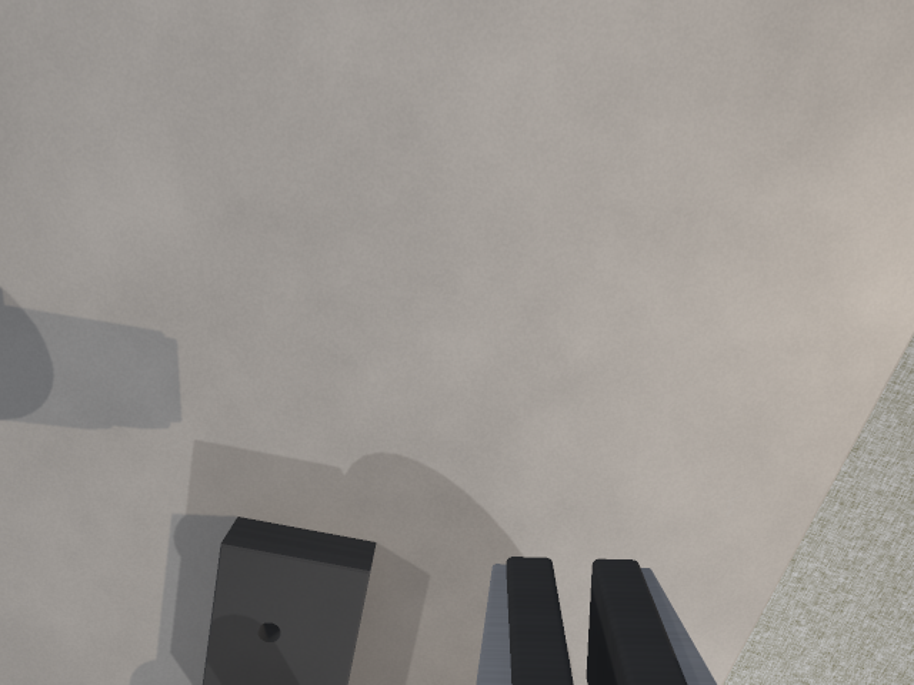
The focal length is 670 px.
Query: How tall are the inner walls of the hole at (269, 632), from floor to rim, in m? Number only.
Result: 0.006
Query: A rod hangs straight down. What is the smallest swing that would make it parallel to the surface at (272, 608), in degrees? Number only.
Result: 90
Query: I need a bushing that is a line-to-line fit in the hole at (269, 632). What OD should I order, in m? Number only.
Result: 0.006
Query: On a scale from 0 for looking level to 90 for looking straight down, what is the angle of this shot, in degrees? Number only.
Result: 75
